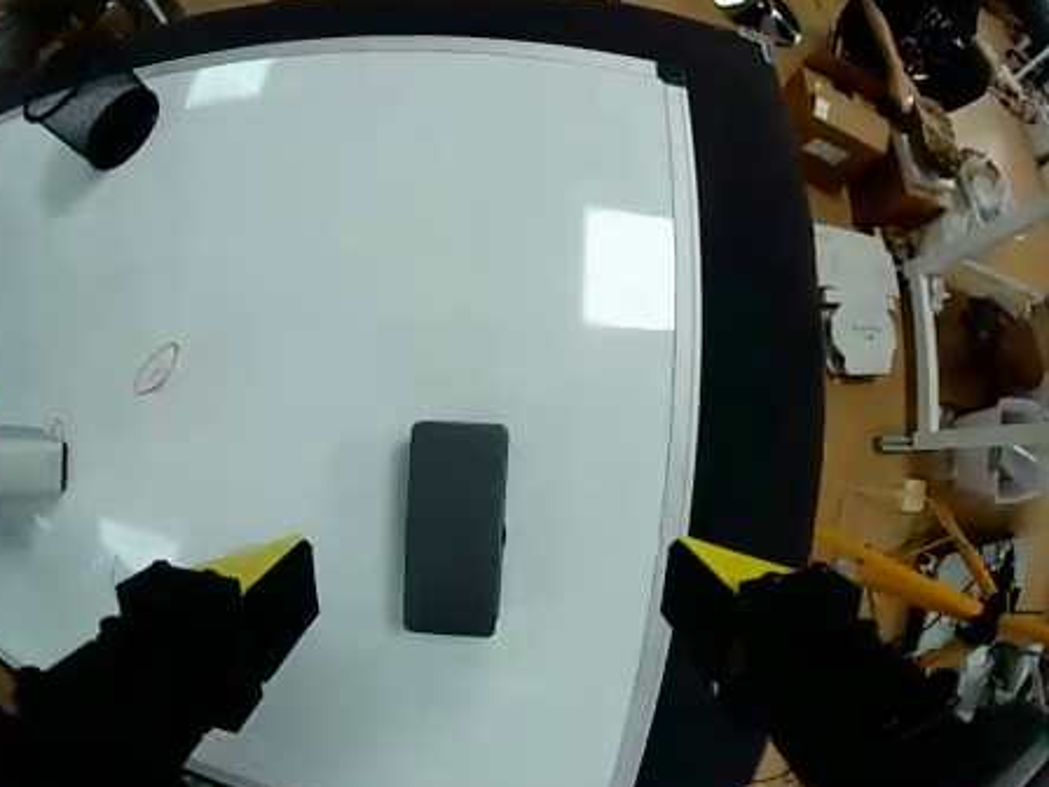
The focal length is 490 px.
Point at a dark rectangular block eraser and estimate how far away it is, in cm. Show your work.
Position in the image: (460, 460)
Edges: (405, 526), (501, 531)
Size in pixels = sqrt((501 - 405)^2 + (531 - 526)^2) = 96 px
Actual size ≈ 4.7 cm
Depth = focal length * actual size / size in pixels = 490 * 4.7 / 96 = 24.0 cm
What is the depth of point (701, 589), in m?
0.084
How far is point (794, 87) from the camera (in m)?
0.932
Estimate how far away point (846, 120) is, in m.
0.862
